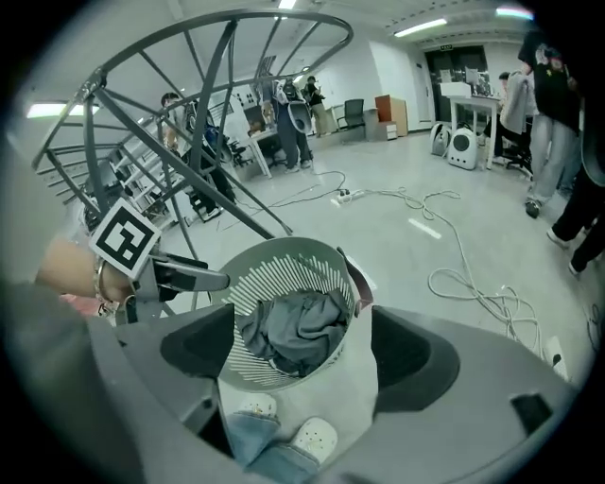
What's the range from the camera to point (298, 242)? Approximately 35.7cm
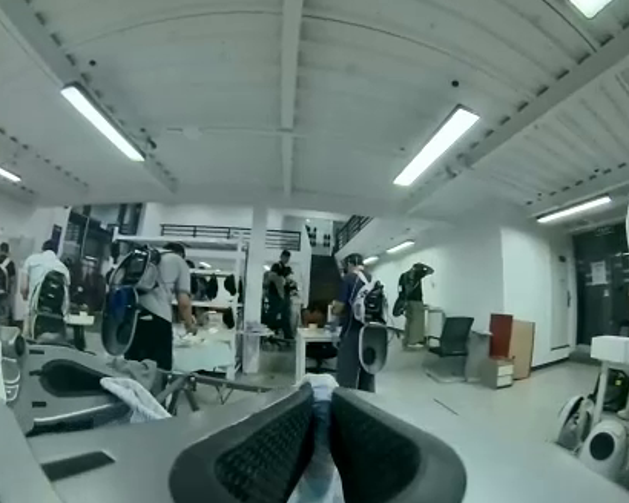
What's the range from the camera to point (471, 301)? Approximately 340.9cm
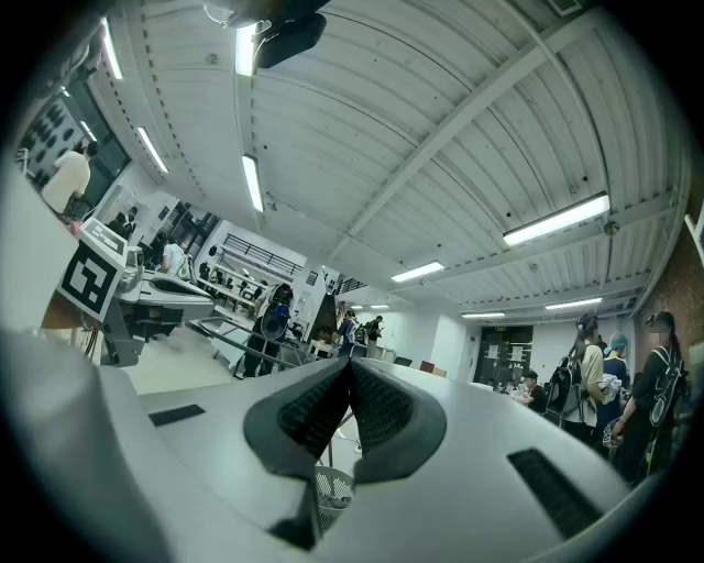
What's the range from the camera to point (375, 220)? Approximately 251.3cm
